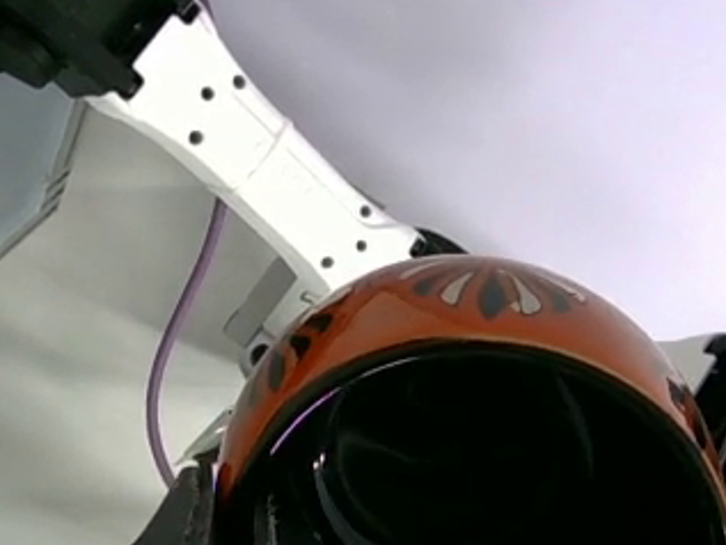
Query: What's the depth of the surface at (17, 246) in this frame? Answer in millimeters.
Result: approx. 998mm
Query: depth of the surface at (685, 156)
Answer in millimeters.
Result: approx. 700mm
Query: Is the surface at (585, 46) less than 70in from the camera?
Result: yes
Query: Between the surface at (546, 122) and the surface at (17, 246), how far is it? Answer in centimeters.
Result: approx. 60.6cm
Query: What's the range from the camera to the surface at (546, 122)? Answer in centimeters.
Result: approx. 72.2cm
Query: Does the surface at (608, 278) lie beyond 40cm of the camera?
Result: yes
